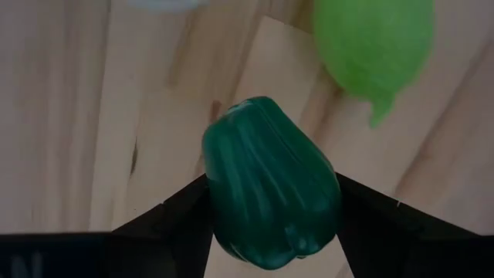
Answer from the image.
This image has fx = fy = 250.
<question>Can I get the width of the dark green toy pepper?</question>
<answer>Roughly 0.038 m.</answer>
